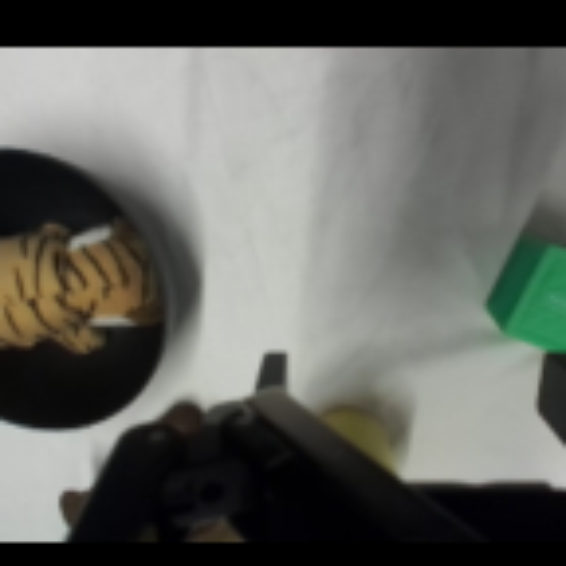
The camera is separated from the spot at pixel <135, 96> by 326 mm.
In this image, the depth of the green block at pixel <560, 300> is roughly 252 mm.
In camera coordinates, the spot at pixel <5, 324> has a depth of 296 mm.
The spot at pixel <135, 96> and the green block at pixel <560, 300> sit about 292 mm from each other.
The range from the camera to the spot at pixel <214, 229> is 334 mm.
